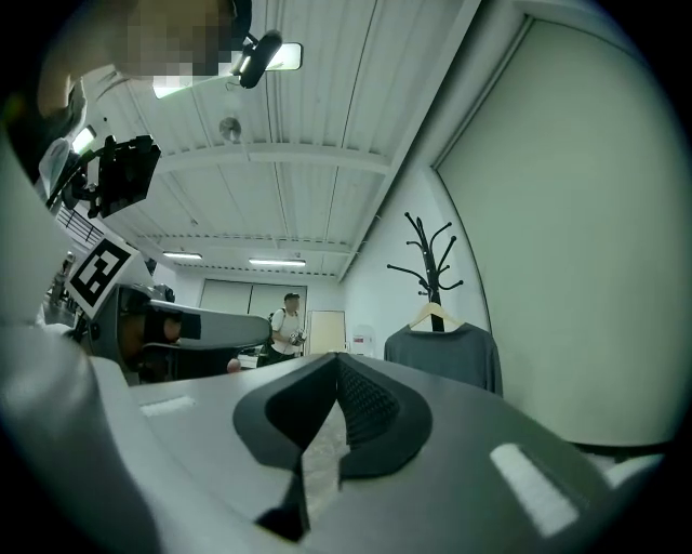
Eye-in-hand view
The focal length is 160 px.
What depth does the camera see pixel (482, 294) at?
86.3 cm.
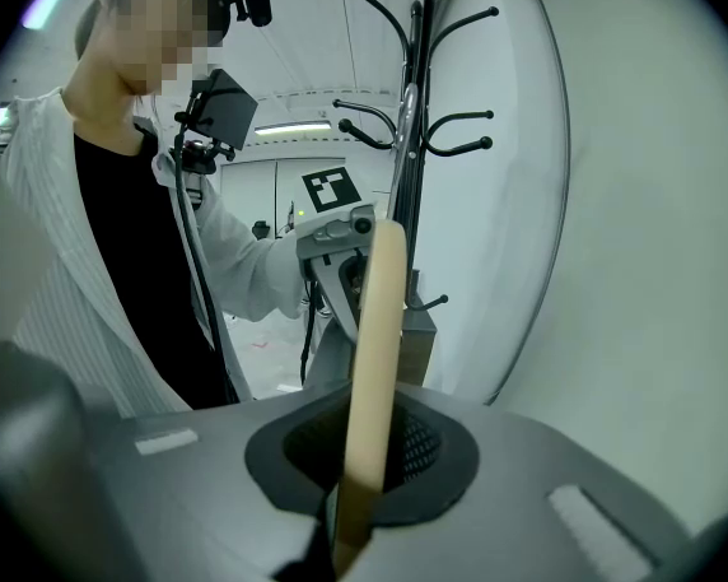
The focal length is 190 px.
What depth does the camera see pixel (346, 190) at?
19.4 cm.
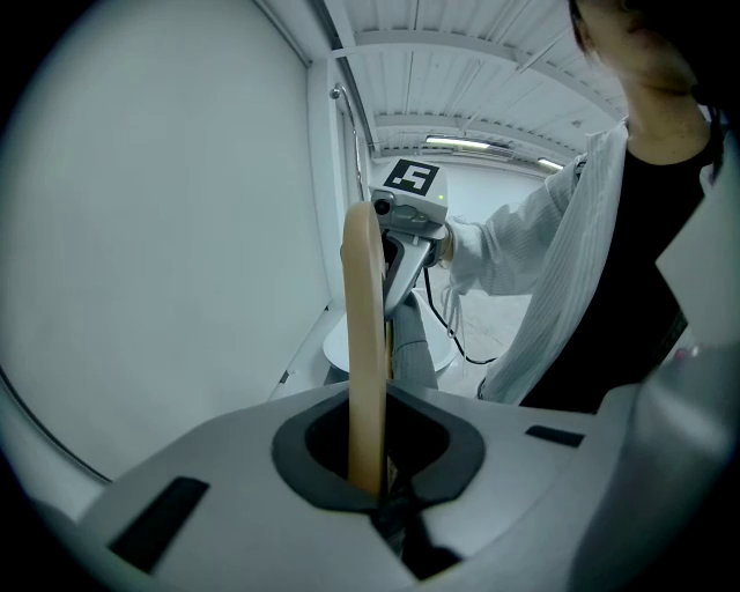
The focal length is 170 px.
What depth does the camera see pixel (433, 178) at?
17.9 cm.
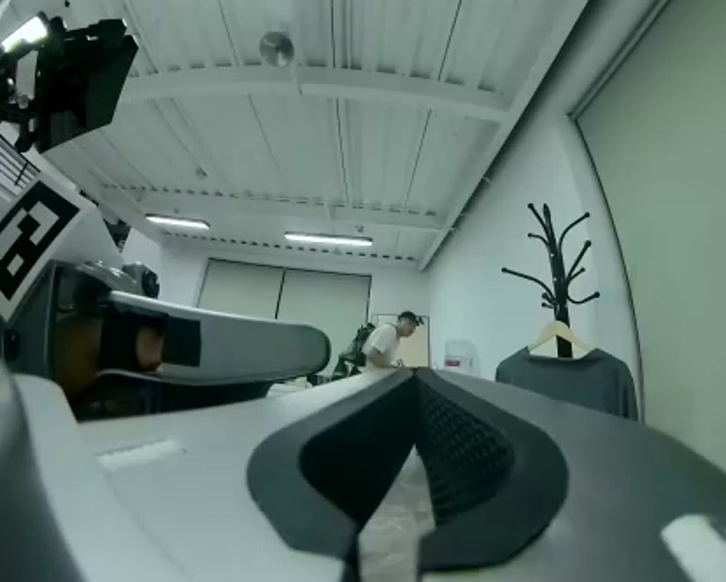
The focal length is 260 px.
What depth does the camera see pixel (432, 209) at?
320.3 cm.
